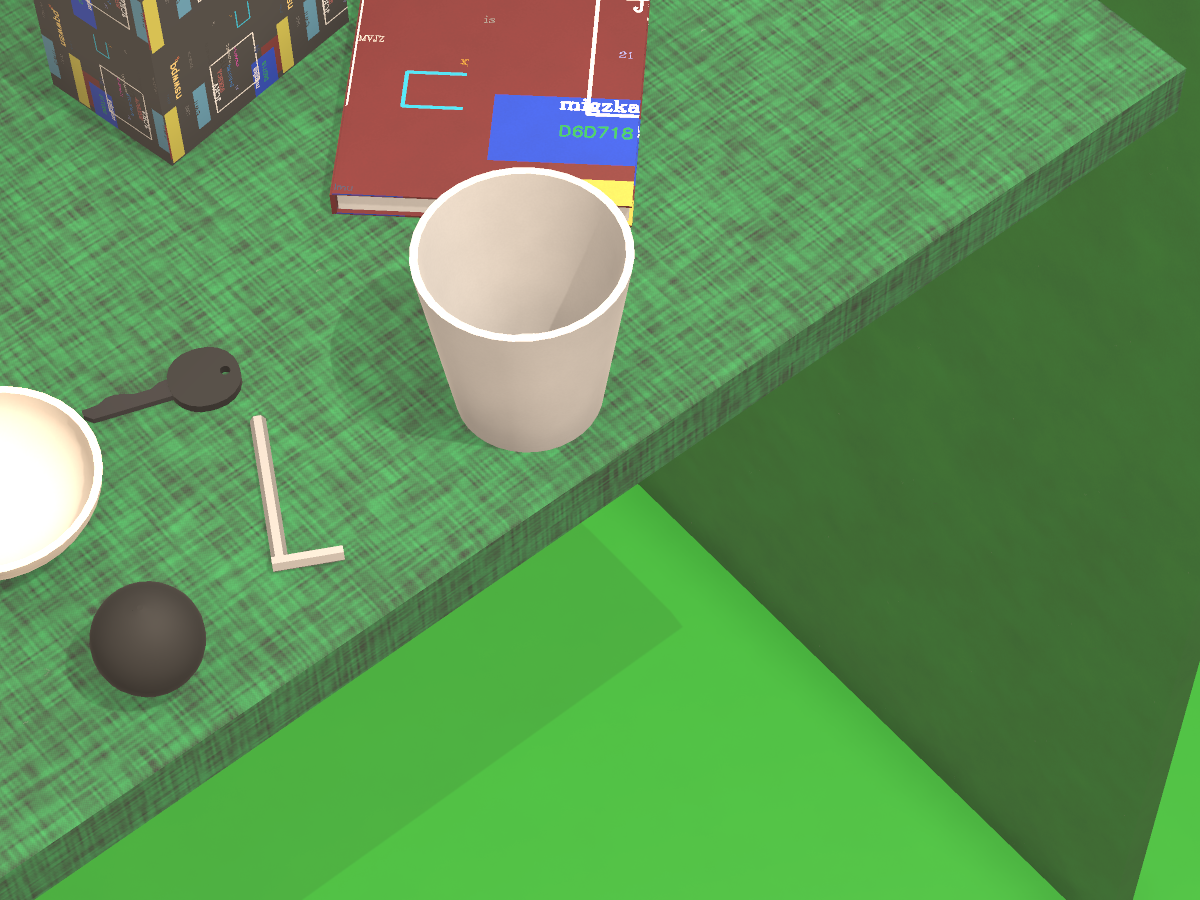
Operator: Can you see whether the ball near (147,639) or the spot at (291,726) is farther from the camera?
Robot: the spot at (291,726)
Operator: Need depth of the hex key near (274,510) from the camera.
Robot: 108.5 cm
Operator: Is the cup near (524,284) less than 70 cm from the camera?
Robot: no
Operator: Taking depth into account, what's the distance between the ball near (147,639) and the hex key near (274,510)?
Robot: 8.8 cm
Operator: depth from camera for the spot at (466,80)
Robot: 119.6 cm
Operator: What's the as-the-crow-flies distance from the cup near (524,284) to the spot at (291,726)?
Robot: 100.0 cm
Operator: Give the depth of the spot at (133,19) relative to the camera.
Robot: 112.6 cm
